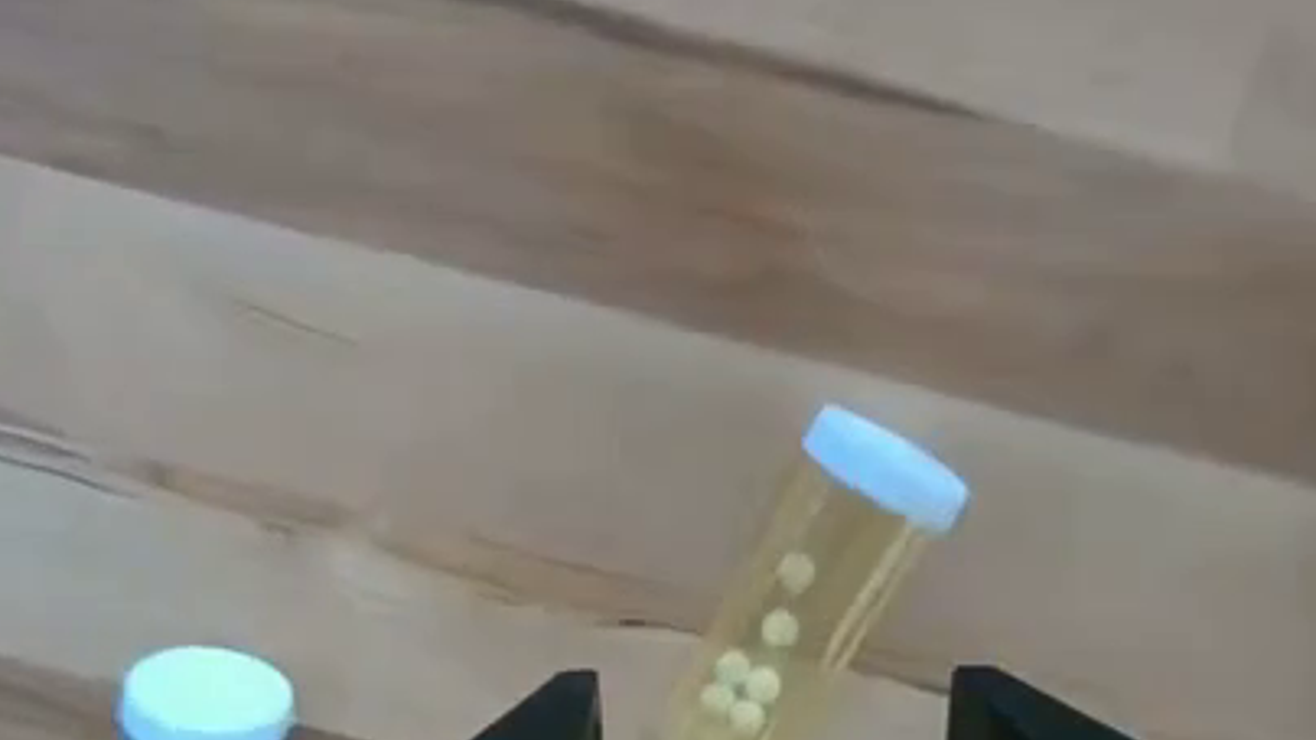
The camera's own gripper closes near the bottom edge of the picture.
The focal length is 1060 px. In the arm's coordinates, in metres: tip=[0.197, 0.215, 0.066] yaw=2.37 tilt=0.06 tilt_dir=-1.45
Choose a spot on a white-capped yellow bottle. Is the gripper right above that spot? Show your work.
White-capped yellow bottle: at (871, 497)
Where the gripper would land: (776, 489)
Offset right in the picture ≈ 0.016 m
Offset up in the picture ≈ 0.000 m
Picture right, in the arm's axes = (cos(yaw), sin(yaw)) = (cos(2.37), sin(2.37)) = (-0.717, 0.697)
Picture up, in the arm's axes = (-sin(yaw), cos(yaw)) = (-0.697, -0.717)
Move = offset right × picture right + offset up × picture up = 0.016 × (-0.717, 0.697) + 0.000 × (-0.697, -0.717) = (-0.011, 0.011) m
Target = tip + move = (0.197, 0.215) + (-0.011, 0.011) = (0.186, 0.226) m
Length of the move = √((-0.011)² + 0.011²) = 0.016 m
Lined up (within 0.02 m)? 0.016 < 0.02, so yes
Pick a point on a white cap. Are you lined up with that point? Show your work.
White cap: at (203, 712)
Where the gripper would land: (776, 489)
Offset right in the picture ≈ -0.101 m
Offset up in the picture ≈ -0.037 m
Picture right, in the arm's axes = (cos(yaw), sin(yaw)) = (cos(2.37), sin(2.37)) = (-0.717, 0.697)
Picture up, in the arm's axes = (-sin(yaw), cos(yaw)) = (-0.697, -0.717)
Move = offset right × picture right + offset up × picture up = -0.101 × (-0.717, 0.697) + (-0.037) × (-0.697, -0.717) = (0.098, -0.044) m
Target = tip + move = (0.197, 0.215) + (0.098, -0.044) = (0.295, 0.171) m
Length of the move = √(0.098² + (-0.044)²) = 0.107 m
Lined up (within 0.02 m)? 0.107 ≥ 0.02, so no
